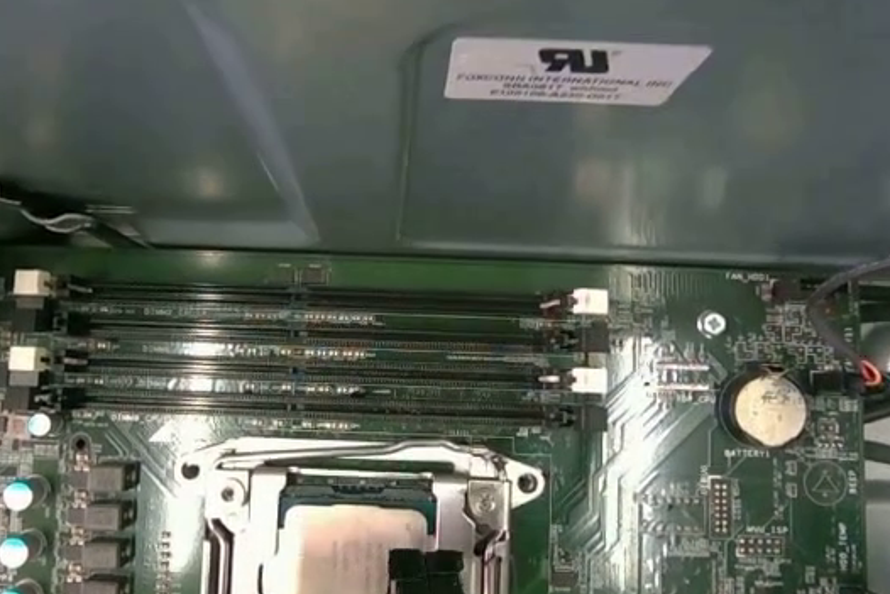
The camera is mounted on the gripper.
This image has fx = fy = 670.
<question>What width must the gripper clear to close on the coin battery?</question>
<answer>2.4 centimeters or so.</answer>
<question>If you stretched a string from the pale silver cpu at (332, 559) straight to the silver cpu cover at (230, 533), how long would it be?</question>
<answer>roughly 2.9 centimeters</answer>
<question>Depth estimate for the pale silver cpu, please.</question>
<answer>I'd say 17.8 centimeters.</answer>
